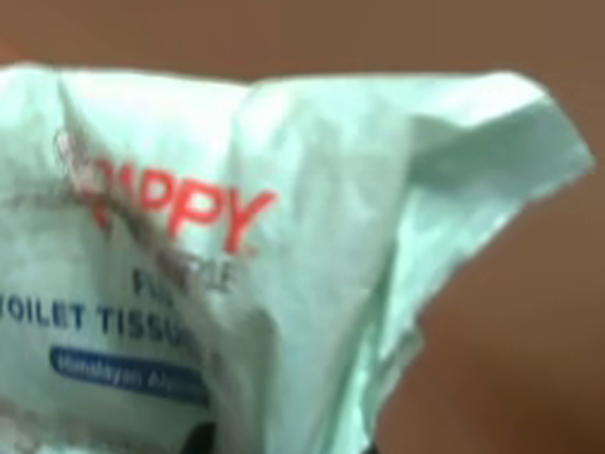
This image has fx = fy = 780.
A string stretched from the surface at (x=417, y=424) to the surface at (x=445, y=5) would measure 431 millimetres.
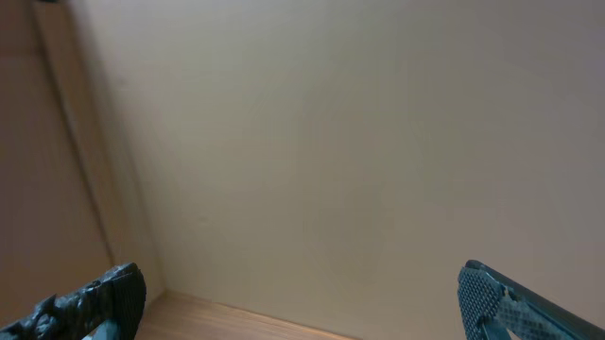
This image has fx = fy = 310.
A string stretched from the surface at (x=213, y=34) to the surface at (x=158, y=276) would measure 659 millimetres.
